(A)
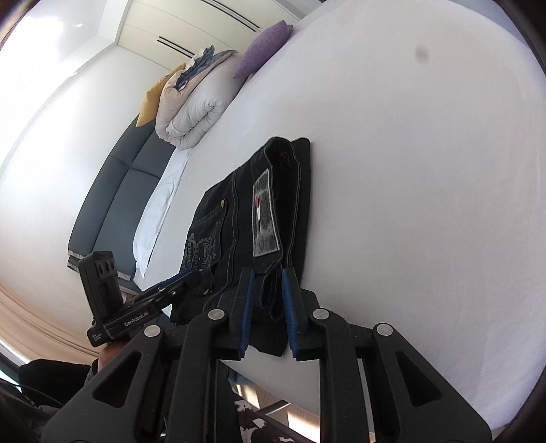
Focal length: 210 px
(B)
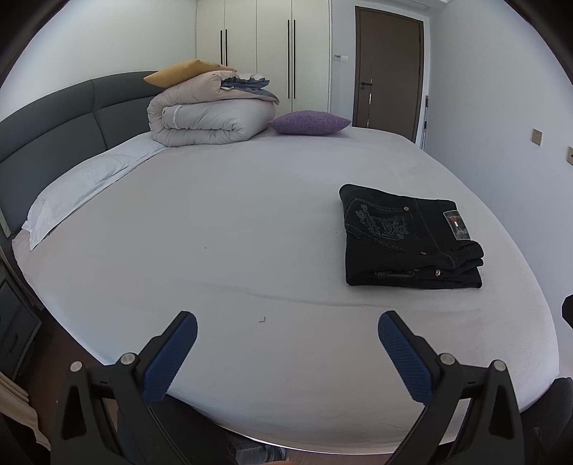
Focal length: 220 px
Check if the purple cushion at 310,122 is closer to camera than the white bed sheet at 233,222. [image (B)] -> No.
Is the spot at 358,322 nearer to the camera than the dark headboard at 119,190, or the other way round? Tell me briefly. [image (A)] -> The spot at 358,322 is closer to the camera.
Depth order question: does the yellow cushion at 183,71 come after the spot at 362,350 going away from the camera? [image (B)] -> Yes.
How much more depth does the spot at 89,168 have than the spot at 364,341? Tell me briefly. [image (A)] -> 1423 mm, approximately.
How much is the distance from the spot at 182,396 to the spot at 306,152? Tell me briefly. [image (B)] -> ~790 mm
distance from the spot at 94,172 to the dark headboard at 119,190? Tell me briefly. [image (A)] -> 444 mm
